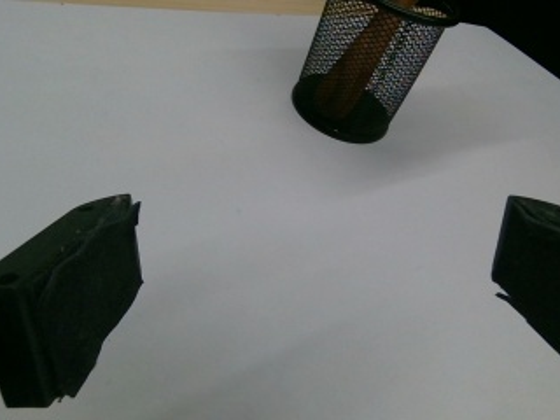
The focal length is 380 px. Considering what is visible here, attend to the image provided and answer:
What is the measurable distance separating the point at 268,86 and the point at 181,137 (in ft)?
0.329

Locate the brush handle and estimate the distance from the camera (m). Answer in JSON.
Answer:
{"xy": [363, 53], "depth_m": 0.237}

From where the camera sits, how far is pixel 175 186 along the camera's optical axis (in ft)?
0.693

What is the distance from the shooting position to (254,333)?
6.70 inches

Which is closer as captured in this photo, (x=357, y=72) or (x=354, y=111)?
(x=357, y=72)

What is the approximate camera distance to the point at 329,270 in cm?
20.4

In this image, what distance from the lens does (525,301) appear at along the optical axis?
0.267ft

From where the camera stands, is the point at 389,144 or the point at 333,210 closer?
the point at 333,210

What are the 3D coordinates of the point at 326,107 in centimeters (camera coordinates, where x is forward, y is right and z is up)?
(27.4, 3.4, 7.4)

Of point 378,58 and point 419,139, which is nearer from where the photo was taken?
point 378,58

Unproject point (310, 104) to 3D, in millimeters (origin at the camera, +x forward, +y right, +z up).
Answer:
(281, 23, 79)

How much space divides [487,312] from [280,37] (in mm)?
294

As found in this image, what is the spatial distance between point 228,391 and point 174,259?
0.065 m

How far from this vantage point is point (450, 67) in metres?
0.439

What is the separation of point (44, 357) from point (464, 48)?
0.570 meters

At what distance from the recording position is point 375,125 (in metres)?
0.279

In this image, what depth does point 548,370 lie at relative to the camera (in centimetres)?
20.2

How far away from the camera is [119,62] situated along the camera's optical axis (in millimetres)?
269
